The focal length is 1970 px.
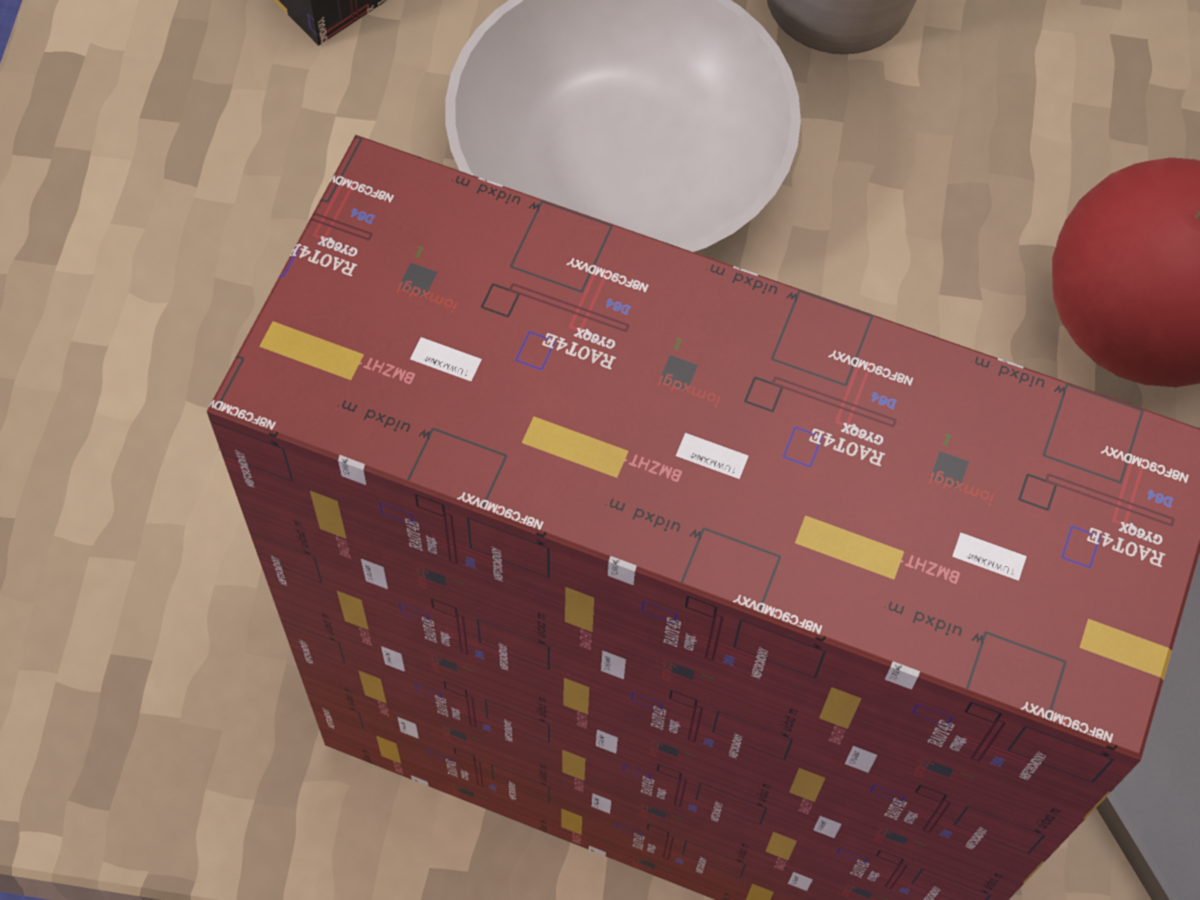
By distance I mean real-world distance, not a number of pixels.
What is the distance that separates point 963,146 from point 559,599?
315 mm

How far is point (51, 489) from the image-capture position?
574mm

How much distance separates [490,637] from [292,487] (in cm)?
5.8

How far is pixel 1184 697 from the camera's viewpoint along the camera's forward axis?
551 mm

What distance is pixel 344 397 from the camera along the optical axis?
35.6 centimetres

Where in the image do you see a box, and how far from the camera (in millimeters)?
[696,549], 345 millimeters

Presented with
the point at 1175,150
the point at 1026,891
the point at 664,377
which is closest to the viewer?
the point at 664,377

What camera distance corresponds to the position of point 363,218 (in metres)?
0.373

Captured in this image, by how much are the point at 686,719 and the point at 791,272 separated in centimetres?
23.8

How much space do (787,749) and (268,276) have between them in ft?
0.906

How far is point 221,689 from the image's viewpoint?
54.9 centimetres

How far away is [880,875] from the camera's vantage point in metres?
0.448

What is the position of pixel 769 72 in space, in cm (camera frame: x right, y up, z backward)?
(5.3, 11.7, -61.4)

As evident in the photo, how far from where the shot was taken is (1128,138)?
635 millimetres

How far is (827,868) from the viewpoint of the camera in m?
0.460

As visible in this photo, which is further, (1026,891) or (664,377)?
(1026,891)

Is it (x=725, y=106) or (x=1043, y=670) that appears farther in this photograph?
(x=725, y=106)

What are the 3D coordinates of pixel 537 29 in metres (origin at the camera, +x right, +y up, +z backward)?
(-0.020, 0.133, -0.626)
